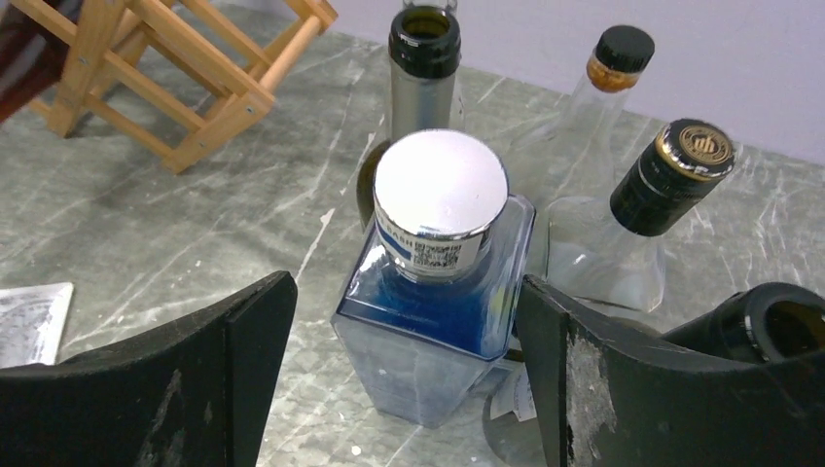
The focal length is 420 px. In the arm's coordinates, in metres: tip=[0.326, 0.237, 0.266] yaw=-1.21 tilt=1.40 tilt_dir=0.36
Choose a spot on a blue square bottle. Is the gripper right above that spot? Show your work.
Blue square bottle: at (438, 292)
Where the gripper would land: (403, 284)
Offset right in the image ≈ 0.011 m
Offset up in the image ≈ -0.008 m
Image right, in the arm's axes = (cos(yaw), sin(yaw)) = (cos(-1.21), sin(-1.21)) = (0.353, -0.936)
Image up, in the arm's axes = (-sin(yaw), cos(yaw)) = (0.936, 0.353)
Move = offset right × image right + offset up × image up = 0.011 × (0.353, -0.936) + (-0.008) × (0.936, 0.353) = (-0.004, -0.013) m
New position = tip + move = (0.326, 0.237) + (-0.004, -0.013) = (0.322, 0.224) m
Length of the move = √((-0.004)² + (-0.013)²) = 0.014 m
Lined up (within 0.02 m)? 0.014 < 0.02, so yes
